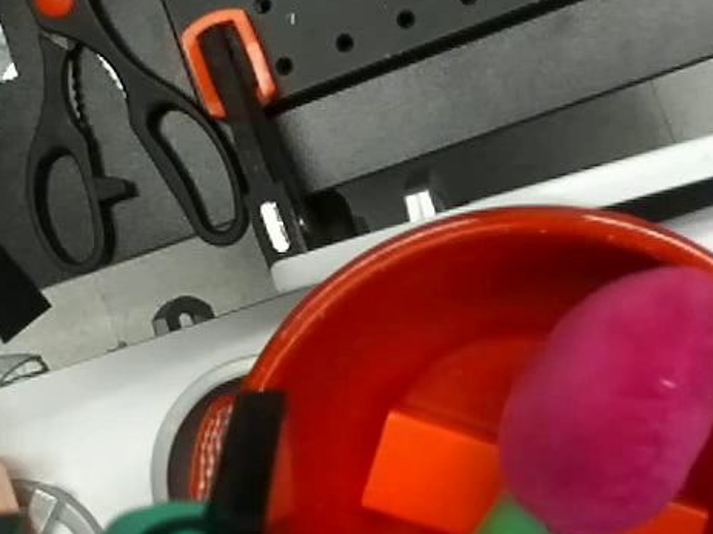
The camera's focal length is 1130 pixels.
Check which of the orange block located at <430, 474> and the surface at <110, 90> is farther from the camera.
the surface at <110, 90>
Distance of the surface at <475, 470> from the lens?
305 mm
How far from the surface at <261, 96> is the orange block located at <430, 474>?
194 mm
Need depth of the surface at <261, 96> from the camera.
445 mm
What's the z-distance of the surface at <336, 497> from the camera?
301 mm
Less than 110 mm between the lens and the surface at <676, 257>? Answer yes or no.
no
